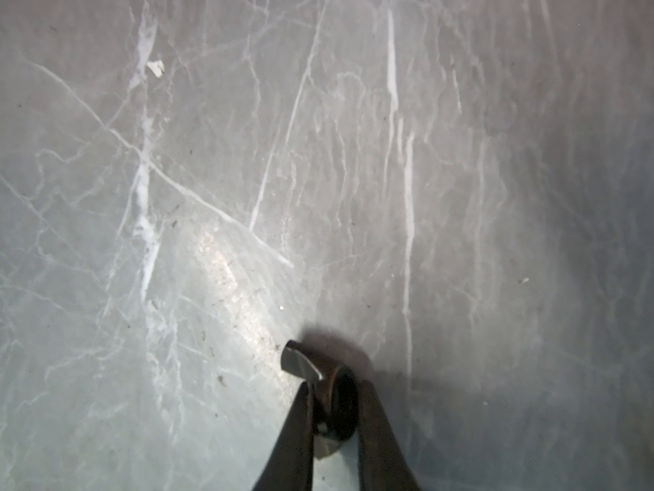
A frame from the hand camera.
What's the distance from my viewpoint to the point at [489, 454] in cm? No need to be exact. 9 centimeters
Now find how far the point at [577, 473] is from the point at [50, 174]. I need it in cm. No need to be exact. 22 centimeters
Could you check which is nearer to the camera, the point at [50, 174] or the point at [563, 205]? The point at [563, 205]
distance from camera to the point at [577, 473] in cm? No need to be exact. 9 centimeters
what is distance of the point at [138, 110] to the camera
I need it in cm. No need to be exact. 11 centimeters
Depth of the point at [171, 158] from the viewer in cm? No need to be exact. 11 centimeters
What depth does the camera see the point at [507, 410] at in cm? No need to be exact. 9 centimeters
